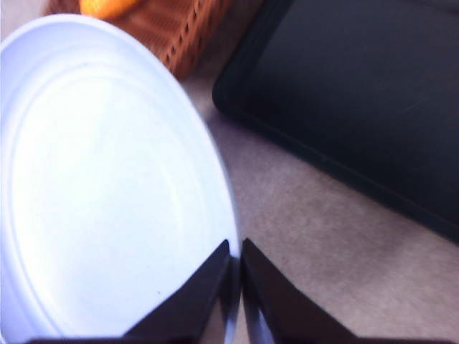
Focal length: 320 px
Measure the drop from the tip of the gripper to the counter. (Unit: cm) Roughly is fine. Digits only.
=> 15
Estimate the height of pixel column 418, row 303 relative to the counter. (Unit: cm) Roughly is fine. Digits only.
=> 0
